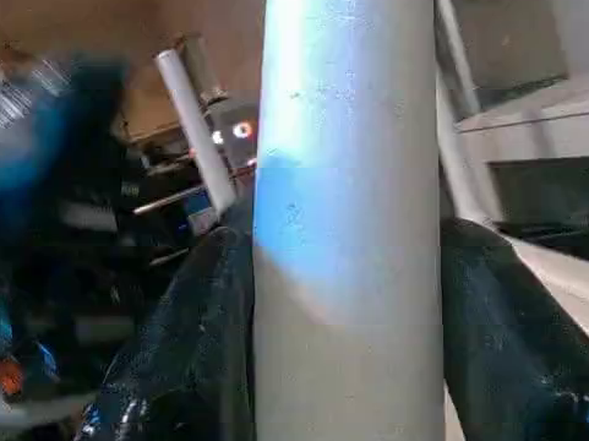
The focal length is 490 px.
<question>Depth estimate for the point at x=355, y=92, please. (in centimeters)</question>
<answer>9.1 centimeters.</answer>
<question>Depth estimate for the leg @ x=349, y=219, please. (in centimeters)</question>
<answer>8.7 centimeters.</answer>
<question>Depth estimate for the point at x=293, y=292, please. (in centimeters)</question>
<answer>8.6 centimeters.</answer>
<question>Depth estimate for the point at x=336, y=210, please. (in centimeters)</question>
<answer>8.7 centimeters.</answer>
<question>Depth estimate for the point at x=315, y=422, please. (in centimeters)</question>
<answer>8.2 centimeters.</answer>
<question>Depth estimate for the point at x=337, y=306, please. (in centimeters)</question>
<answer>8.4 centimeters.</answer>
